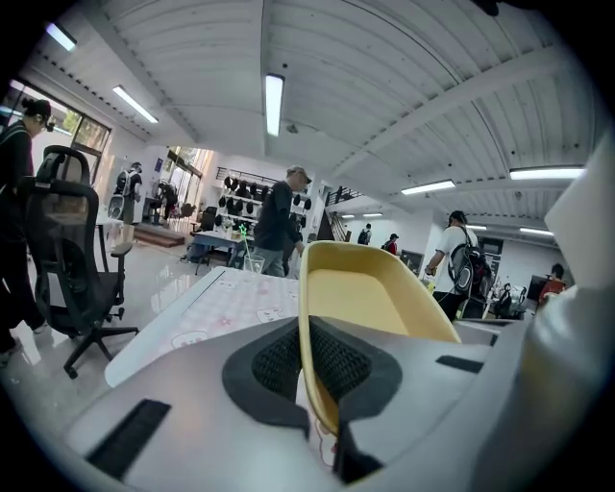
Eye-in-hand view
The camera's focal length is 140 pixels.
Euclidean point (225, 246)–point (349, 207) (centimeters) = 500
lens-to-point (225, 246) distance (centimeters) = 201
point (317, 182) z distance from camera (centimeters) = 380
